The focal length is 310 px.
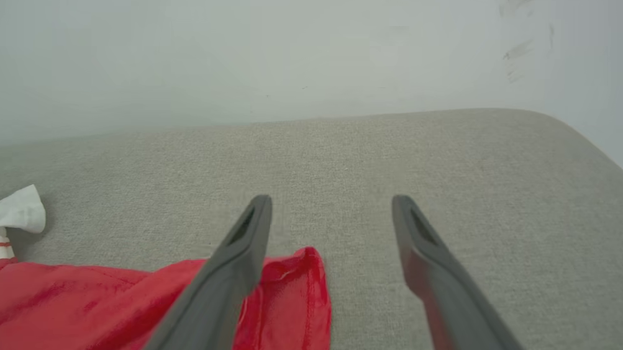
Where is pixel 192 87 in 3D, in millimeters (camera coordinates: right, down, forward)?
(-213, -157, 566)

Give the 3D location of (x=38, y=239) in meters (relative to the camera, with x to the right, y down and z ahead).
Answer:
(-0.242, 0.058, 0.273)

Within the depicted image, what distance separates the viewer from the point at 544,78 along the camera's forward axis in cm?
52.4

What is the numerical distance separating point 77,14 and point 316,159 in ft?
1.568

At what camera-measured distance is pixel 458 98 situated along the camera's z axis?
556mm

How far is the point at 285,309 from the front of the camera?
0.636 ft

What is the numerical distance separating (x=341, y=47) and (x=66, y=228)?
44.2cm

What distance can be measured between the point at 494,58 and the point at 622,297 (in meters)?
0.442

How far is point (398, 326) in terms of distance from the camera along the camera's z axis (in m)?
0.185

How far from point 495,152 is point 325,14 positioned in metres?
0.332

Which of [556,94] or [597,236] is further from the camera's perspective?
[556,94]

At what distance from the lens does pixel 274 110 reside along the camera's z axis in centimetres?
58.7

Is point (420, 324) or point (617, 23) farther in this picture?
point (617, 23)

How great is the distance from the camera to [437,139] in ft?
1.126

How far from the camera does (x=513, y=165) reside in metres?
0.295

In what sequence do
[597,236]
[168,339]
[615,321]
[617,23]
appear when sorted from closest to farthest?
[168,339], [615,321], [597,236], [617,23]

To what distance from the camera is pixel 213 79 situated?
1.823ft

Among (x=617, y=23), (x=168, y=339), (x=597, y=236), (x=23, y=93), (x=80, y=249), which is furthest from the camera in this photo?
(x=23, y=93)

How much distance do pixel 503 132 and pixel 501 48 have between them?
241 mm

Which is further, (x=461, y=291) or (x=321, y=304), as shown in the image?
(x=321, y=304)

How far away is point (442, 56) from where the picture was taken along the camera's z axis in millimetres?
512

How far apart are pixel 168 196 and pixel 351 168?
0.183 m

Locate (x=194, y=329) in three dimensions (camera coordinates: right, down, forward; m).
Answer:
(-0.024, 0.032, 0.063)
